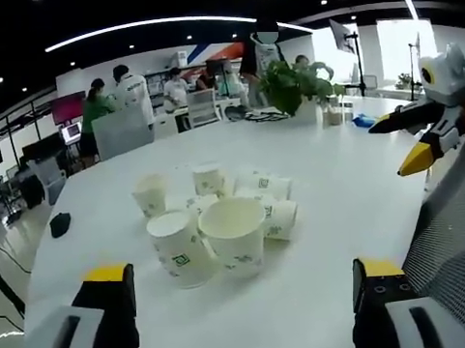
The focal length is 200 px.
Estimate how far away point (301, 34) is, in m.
5.46
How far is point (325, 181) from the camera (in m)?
0.40
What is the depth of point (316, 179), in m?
0.42
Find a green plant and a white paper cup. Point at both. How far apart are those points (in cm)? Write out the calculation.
Green plant: at (286, 84), depth ~ 76.7 cm
White paper cup: at (232, 222), depth ~ 23.0 cm
Offset across the image ~ 44.4 cm
Depth offset = 76.7 - 23.0 = 53.7 cm
Total distance = sqrt(offset across the image**2 + depth offset**2) = sqrt(44.4**2 + 53.7**2) = 69.7 cm
